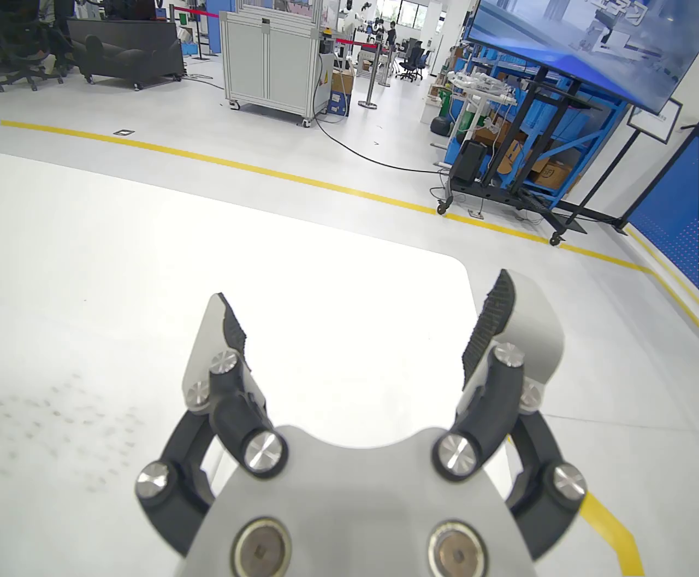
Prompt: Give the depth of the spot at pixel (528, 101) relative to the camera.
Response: I'd estimate 164 cm.

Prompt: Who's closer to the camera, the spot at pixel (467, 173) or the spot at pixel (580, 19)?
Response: The spot at pixel (580, 19) is nearer the lens.

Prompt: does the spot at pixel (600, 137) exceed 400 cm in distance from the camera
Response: no

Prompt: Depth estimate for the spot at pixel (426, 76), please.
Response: 564 cm or so.

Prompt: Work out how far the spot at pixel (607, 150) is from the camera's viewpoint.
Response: About 204 cm from the camera.

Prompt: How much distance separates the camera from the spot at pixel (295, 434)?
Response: About 6 cm.

